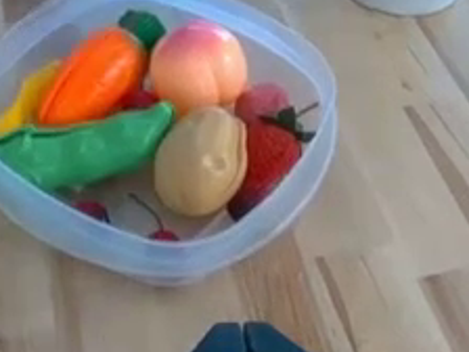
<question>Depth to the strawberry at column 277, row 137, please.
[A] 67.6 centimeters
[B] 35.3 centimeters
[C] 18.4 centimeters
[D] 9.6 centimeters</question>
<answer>[B]</answer>
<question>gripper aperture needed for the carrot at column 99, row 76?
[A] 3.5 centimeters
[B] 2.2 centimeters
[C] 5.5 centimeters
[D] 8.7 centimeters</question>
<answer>[A]</answer>
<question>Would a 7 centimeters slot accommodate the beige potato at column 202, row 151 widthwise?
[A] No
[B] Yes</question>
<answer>[B]</answer>
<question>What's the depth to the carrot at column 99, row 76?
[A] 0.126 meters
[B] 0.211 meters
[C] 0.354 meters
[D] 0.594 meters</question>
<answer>[C]</answer>
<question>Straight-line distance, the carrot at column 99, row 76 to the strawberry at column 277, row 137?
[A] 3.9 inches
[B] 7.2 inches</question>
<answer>[A]</answer>
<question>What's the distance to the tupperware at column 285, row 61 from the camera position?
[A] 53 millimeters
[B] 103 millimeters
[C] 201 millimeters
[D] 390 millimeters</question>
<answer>[D]</answer>
